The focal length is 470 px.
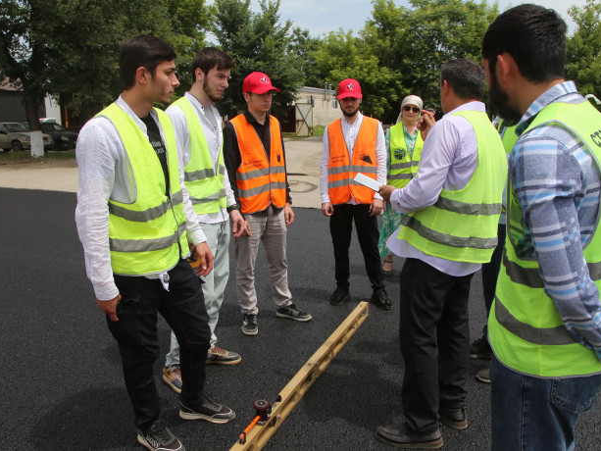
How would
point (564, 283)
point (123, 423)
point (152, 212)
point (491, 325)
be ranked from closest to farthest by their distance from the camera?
point (564, 283)
point (491, 325)
point (152, 212)
point (123, 423)

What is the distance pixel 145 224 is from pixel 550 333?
5.83ft

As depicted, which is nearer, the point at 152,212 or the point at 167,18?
the point at 152,212

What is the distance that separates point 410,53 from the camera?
24.8 m

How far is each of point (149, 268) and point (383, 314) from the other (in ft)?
8.76

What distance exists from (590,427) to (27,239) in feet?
24.1

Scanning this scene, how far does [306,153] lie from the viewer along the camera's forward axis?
20925 millimetres

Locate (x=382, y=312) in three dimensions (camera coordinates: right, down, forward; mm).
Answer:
(780, 823, 4457)

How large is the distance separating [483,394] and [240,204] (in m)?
2.26

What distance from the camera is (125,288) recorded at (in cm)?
232

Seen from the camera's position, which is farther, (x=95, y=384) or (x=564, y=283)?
(x=95, y=384)

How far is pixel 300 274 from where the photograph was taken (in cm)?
554

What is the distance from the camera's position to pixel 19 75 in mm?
19249

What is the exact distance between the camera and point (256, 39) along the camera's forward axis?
25.5m

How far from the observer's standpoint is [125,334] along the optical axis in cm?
234

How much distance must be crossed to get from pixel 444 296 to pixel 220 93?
2057mm

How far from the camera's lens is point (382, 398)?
3076 mm

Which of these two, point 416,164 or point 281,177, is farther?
point 416,164

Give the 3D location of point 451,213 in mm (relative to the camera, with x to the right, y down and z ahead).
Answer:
(803, -65, 2504)

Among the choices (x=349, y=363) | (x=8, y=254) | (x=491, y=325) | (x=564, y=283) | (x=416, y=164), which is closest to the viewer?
(x=564, y=283)

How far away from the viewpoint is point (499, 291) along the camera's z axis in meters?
1.58

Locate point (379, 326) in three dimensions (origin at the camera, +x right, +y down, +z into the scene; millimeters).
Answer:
(698, 894, 4136)

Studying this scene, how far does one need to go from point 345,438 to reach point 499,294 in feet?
5.02
